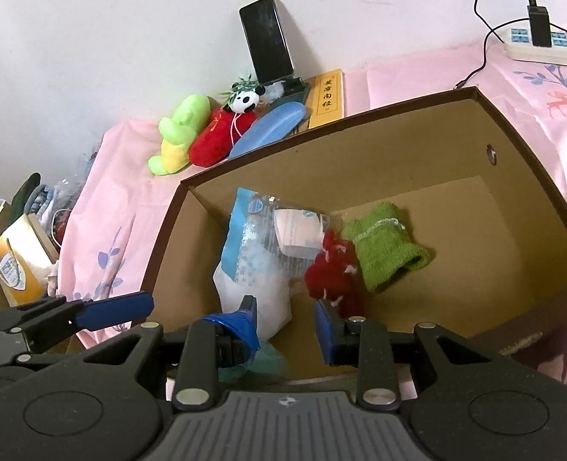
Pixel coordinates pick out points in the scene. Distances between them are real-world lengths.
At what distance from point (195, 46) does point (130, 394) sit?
701mm

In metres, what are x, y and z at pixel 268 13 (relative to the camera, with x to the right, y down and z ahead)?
(-0.029, -0.398, 0.485)

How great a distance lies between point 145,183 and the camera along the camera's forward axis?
0.65m

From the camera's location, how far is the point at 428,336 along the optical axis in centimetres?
7.9

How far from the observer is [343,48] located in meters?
0.55

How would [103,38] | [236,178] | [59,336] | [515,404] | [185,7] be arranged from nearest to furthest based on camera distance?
1. [515,404]
2. [59,336]
3. [236,178]
4. [185,7]
5. [103,38]

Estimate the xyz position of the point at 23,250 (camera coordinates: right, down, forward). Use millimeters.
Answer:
(-653, 53, 600)

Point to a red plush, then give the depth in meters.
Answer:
[216, 136], 0.571 meters

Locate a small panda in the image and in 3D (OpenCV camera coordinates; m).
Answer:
[246,100], at (-0.070, -0.246, 0.567)

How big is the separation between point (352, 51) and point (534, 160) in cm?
50.0

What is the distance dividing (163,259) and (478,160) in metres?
0.34

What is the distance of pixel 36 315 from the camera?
0.15 metres

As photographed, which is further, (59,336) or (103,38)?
(103,38)

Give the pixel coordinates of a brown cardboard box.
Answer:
(546, 187)

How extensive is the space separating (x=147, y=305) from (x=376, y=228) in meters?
0.20

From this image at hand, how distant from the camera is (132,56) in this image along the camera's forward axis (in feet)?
2.00

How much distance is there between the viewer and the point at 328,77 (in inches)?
23.19

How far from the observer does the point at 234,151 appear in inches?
19.51

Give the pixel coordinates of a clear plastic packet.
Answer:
(272, 229)

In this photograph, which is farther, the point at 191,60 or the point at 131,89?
the point at 131,89

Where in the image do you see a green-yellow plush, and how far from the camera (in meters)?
(178, 136), 0.575 meters

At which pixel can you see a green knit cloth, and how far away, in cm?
(383, 242), 27.0 cm

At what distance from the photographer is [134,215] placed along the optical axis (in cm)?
59.7
